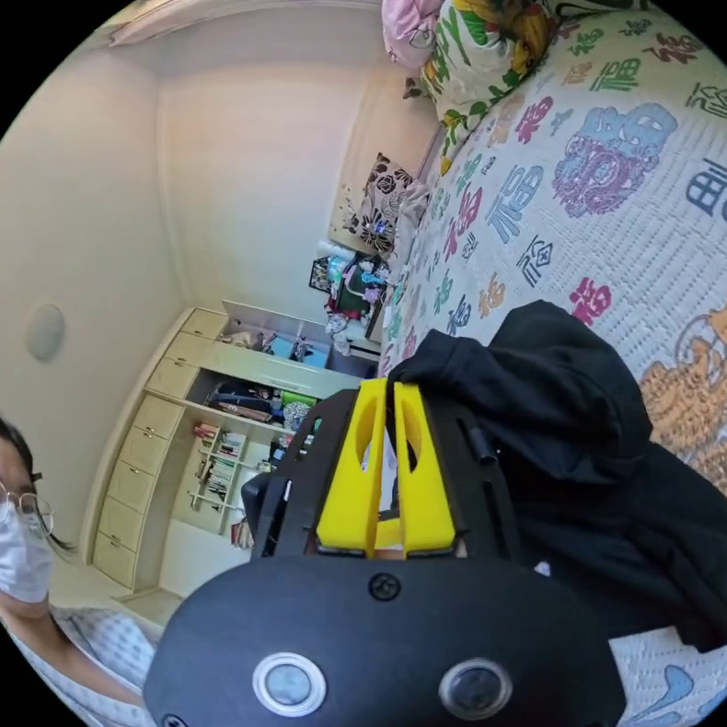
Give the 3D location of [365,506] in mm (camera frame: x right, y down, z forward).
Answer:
(0, 38, 63)

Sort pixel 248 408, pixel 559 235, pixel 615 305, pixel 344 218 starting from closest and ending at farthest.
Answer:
pixel 615 305
pixel 559 235
pixel 344 218
pixel 248 408

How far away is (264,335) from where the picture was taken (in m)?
3.067

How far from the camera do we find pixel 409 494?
0.065 meters

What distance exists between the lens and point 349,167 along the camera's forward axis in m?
1.545

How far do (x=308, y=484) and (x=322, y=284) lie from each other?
2.452 m

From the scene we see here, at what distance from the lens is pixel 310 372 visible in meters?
2.769

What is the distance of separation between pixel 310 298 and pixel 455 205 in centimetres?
217.0

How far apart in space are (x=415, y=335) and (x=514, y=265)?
0.411m

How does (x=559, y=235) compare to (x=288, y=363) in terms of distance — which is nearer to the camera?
(x=559, y=235)

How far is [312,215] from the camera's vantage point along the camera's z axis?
76.15 inches

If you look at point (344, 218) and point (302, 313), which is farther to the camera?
point (302, 313)

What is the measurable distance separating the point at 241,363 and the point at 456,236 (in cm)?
261.7

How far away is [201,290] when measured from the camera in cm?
261.3

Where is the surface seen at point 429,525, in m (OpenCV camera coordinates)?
(0.016, 0.041, 0.056)

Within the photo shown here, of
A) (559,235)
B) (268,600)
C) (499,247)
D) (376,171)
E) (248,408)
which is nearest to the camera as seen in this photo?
(268,600)

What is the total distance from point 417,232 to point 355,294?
880 millimetres

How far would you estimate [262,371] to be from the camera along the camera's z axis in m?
2.653

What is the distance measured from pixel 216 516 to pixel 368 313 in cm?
251.0

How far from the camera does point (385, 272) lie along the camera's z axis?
1.568m

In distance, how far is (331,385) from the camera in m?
2.736

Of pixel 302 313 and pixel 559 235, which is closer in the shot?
pixel 559 235

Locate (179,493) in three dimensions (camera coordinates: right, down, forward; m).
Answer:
(-2.015, 1.318, 2.193)
